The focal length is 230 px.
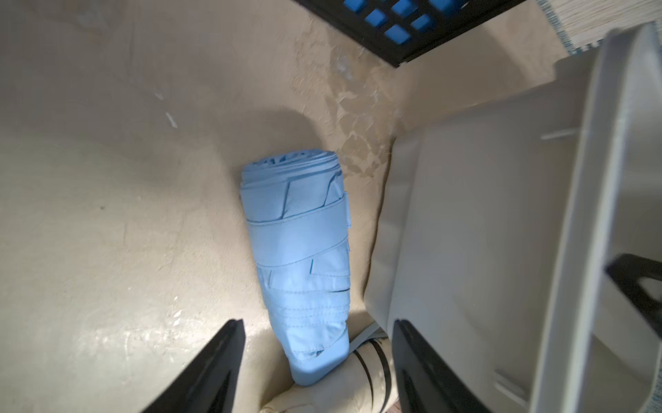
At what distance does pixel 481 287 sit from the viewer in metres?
0.133

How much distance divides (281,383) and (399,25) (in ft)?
0.930

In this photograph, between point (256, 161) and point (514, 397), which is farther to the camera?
point (256, 161)

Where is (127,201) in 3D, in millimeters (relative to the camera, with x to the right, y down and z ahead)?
(-110, 1, 133)

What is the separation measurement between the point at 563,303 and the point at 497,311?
2.9cm

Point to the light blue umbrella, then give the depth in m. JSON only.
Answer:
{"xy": [301, 250], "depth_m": 0.145}

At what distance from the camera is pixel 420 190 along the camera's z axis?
0.605ft

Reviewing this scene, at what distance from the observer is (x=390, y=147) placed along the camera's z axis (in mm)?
228

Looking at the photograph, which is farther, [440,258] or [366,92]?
[366,92]

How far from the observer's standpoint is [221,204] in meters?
0.157

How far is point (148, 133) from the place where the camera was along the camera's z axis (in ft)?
0.442

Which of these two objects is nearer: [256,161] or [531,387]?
[531,387]

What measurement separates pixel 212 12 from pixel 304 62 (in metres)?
0.065

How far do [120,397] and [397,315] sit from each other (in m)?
0.187

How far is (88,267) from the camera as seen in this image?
127 millimetres

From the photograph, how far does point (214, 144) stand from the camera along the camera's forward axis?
15.2cm

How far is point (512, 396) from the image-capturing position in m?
0.112

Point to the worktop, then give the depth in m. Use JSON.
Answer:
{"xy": [107, 214], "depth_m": 0.129}

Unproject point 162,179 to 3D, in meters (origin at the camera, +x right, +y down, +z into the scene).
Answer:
(-0.095, -0.012, 0.140)
